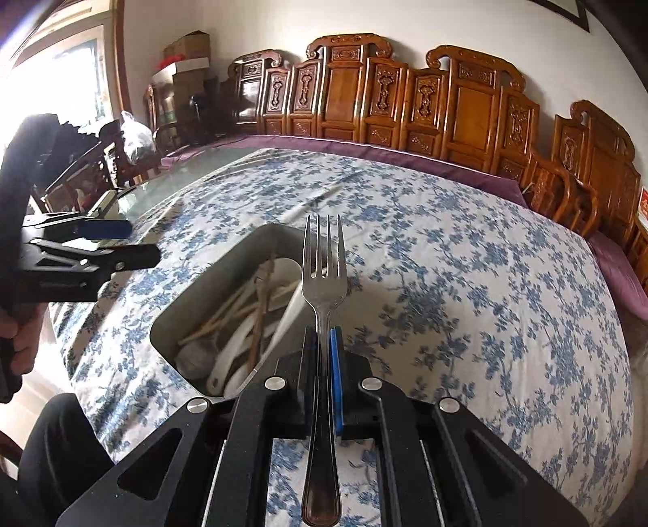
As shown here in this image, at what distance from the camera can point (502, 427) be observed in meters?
0.16

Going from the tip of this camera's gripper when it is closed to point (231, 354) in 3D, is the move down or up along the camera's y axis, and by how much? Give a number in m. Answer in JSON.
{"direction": "down", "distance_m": 0.039}

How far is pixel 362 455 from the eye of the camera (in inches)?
6.48

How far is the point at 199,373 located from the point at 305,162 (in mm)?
590

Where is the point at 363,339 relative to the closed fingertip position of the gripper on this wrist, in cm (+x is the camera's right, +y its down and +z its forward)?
(4.1, 3.2, 12.0)

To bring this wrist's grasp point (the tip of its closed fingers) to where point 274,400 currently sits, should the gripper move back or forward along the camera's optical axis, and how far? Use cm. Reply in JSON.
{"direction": "back", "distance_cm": 5.7}

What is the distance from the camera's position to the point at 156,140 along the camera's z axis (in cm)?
121.2

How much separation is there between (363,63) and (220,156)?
93.9 centimetres

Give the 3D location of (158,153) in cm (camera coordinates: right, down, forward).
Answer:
(-114.8, -83.9, 131.4)

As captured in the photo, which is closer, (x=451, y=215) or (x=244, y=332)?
(x=244, y=332)

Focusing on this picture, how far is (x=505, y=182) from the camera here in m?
0.86

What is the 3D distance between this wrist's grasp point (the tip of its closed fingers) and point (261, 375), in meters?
0.08

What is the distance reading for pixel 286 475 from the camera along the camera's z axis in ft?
0.50

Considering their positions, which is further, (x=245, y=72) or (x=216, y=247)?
(x=245, y=72)

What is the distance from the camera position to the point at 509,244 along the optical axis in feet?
1.20

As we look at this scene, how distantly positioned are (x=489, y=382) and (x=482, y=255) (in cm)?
22.0

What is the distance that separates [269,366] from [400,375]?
12.4cm

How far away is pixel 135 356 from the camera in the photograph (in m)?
0.23

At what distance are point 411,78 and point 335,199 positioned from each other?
3.409 feet

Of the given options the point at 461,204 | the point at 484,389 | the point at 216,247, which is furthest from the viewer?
the point at 461,204

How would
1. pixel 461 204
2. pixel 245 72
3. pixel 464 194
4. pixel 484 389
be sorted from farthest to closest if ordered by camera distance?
pixel 245 72, pixel 464 194, pixel 461 204, pixel 484 389

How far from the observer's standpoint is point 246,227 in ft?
1.33

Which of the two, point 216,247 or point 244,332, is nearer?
point 244,332

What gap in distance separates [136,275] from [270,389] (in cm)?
38.6

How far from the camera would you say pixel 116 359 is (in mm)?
219

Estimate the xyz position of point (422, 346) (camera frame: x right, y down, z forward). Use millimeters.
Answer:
(105, 76, 240)

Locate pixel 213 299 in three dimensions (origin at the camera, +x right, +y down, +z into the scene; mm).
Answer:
(-126, 30, 268)
